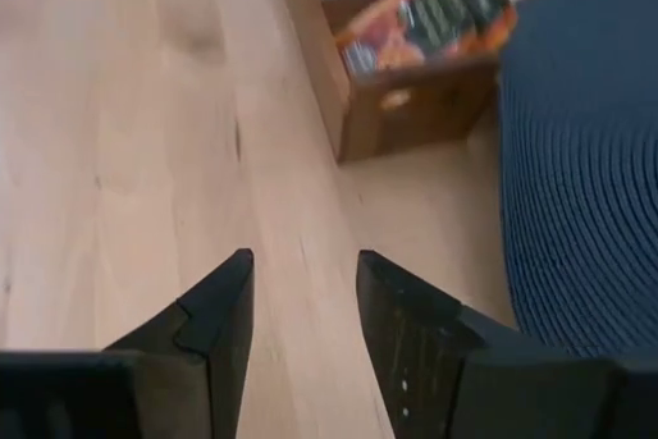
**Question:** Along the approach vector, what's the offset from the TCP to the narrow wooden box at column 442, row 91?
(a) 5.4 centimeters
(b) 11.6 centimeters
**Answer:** (b) 11.6 centimeters

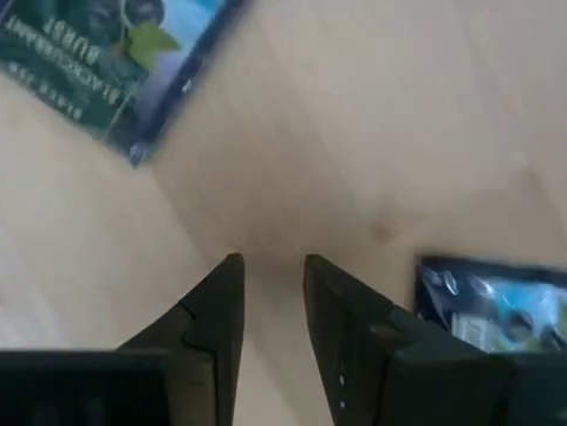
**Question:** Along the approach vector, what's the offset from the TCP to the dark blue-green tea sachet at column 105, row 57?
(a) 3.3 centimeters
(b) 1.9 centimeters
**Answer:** (b) 1.9 centimeters

